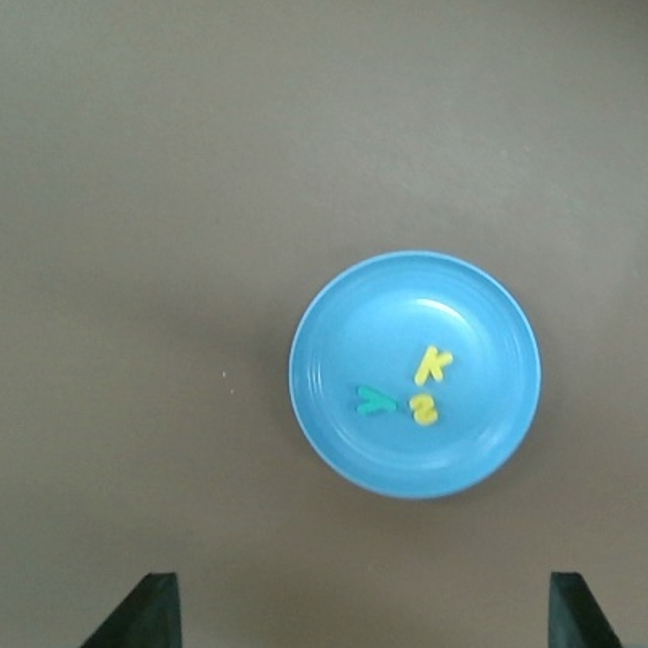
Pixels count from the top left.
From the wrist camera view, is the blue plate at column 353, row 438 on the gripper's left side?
Yes
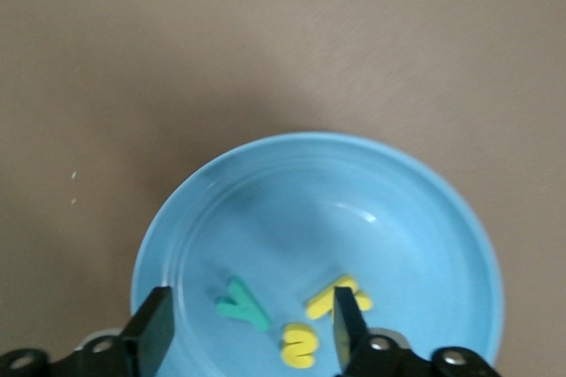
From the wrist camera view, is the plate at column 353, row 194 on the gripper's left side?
No
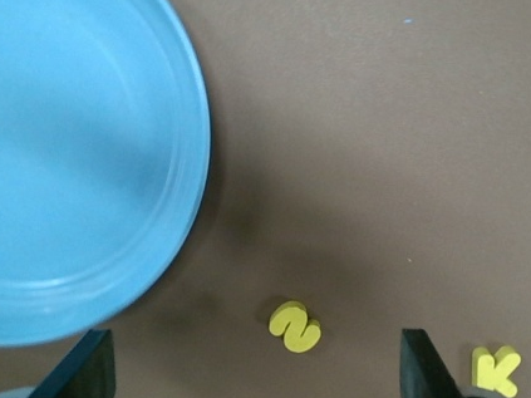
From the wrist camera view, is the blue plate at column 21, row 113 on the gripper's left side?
Yes
